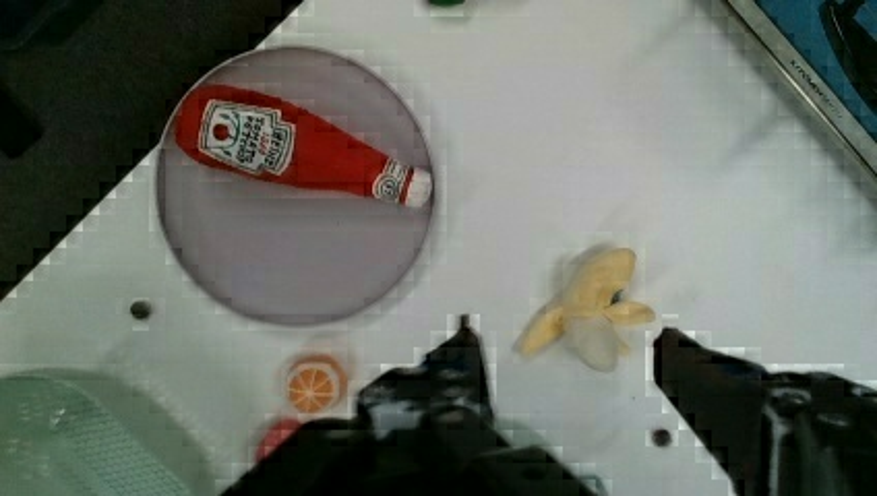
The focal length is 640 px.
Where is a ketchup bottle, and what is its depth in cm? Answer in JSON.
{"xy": [294, 156], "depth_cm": 54.0}
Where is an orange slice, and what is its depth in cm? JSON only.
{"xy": [315, 383], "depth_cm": 58.8}
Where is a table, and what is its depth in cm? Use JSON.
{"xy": [578, 133], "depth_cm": 59.5}
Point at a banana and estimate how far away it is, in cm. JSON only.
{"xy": [590, 304], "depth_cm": 58.9}
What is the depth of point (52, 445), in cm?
54.9
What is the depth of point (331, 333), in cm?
58.9
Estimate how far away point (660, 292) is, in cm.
59.8
